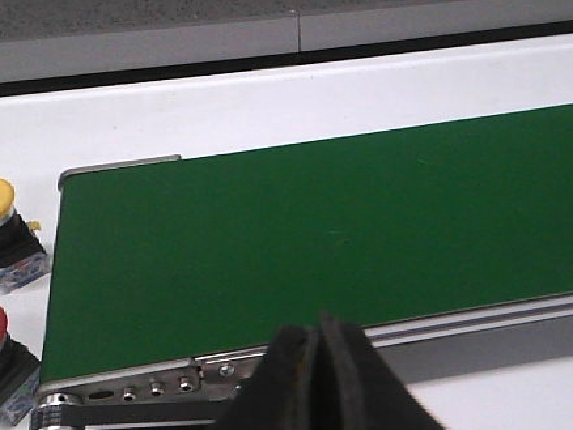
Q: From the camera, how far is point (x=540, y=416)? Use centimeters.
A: 37.4
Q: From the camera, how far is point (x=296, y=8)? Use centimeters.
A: 57.3
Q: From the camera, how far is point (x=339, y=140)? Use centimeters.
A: 43.9
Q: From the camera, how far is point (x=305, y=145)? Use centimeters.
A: 43.6
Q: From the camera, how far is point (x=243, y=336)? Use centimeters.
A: 33.9
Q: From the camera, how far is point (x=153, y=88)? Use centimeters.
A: 59.8
